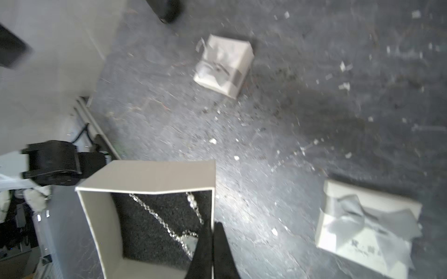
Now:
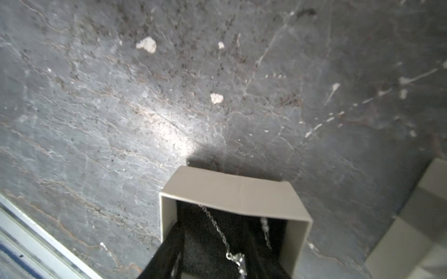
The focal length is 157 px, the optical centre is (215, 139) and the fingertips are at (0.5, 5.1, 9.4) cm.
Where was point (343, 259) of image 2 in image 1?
[304, 237]
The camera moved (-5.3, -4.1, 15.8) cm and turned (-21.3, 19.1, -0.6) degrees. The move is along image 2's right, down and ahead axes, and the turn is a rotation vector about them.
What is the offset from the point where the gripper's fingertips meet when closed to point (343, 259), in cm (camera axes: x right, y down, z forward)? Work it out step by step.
In image 1: (304, 237)
Lens distortion: small
Without the rotation = (304, 237) rotated by (21.3, -19.1, 0.6) degrees = (236, 163)
Parallax in x = 236 − 343 = -107 px
Pixels from centre = 236 − 215 = 21 px
Depth = (focal length × move right − pixels from centre × move ahead) / parallax = (157 × (-5.3) − 21 × 15.8) / (-107) = (-832.1 − 331.8) / (-107) = -1163.9 / (-107) = 10.9 cm
Right of the camera ≈ 9.0 cm
Down from the camera ≈ 7.8 cm
From the fingertips = (right, down, depth) − fingertips = (9.0, 7.8, 10.9) − (0.5, 5.1, 9.4) = (8.5, 2.7, 1.5) cm
Between the fingers? no
